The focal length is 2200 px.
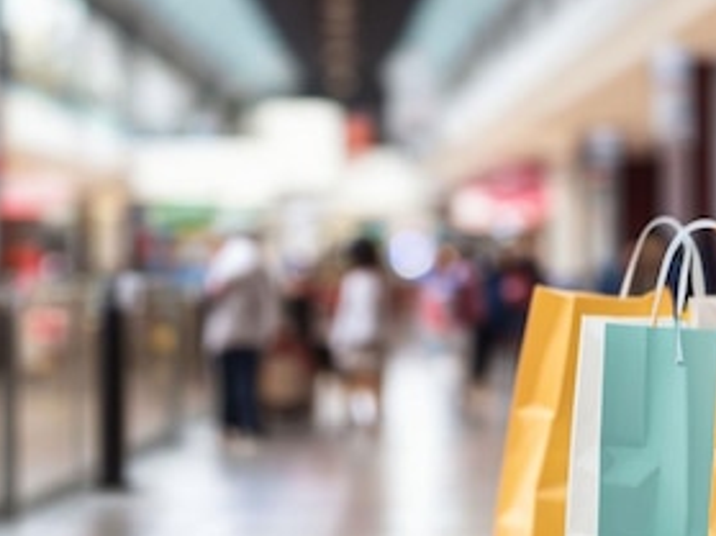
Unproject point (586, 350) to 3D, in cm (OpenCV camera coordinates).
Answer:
(73, 26, 708)

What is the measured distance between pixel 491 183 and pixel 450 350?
10238 millimetres

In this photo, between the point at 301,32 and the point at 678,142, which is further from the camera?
the point at 301,32

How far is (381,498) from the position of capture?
12719 millimetres

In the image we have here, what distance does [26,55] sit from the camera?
2150cm

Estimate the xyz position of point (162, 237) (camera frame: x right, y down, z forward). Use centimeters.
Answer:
(-327, -52, 3682)

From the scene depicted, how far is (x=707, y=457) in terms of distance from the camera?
705 centimetres

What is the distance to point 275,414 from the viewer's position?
65.5 feet

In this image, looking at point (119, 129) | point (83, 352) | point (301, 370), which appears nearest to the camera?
point (83, 352)

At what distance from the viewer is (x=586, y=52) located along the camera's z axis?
76.0ft

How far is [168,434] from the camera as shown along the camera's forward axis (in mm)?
17897

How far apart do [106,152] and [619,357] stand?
836 inches

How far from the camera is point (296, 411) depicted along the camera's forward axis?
20028 mm

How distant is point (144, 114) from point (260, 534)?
937 inches

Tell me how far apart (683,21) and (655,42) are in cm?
164

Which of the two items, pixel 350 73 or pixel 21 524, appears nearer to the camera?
pixel 21 524

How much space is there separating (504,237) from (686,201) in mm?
28917

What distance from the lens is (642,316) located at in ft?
25.5

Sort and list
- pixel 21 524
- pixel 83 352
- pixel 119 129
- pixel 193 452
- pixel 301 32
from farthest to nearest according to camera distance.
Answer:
pixel 301 32
pixel 119 129
pixel 193 452
pixel 83 352
pixel 21 524

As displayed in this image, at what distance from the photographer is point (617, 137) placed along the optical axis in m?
32.6

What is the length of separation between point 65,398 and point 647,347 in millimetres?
7220

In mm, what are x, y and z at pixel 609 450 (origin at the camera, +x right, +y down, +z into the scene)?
(794, 576, 6984)

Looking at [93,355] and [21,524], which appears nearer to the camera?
[21,524]
